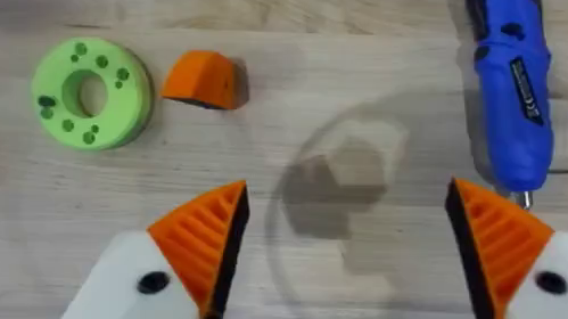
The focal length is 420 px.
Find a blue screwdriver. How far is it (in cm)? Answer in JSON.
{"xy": [509, 75], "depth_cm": 29.6}
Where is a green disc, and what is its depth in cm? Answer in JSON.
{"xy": [92, 92], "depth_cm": 34.6}
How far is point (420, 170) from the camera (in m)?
0.34
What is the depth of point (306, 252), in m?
0.35
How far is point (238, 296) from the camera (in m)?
0.36
